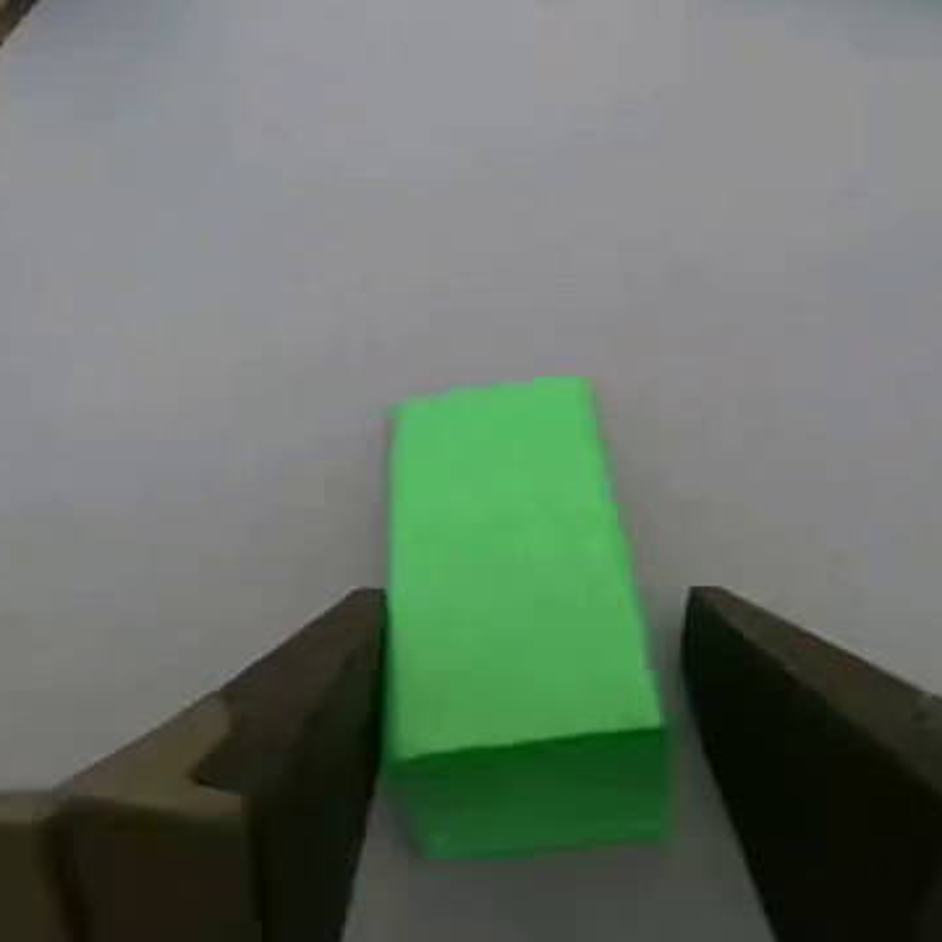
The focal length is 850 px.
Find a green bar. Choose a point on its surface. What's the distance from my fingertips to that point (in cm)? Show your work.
Where the fingertips would meet: at (535, 621), depth ≈ 10.9 cm
Green bar: at (514, 608), depth ≈ 9.7 cm
Ahead = object depth − fingertip depth = 9.7 − 10.9 = -1.2 cm
Right of the fingertips ≈ -0.4 cm
Down from the fingertips ≈ -0.4 cm
Distance = √(ahead² + right² + down²) = √((-1.2)² + (-0.4)² + (-0.4)²) = 1.3 cm
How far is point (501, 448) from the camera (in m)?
0.114
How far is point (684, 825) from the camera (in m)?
0.102
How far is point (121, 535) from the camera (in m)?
0.130
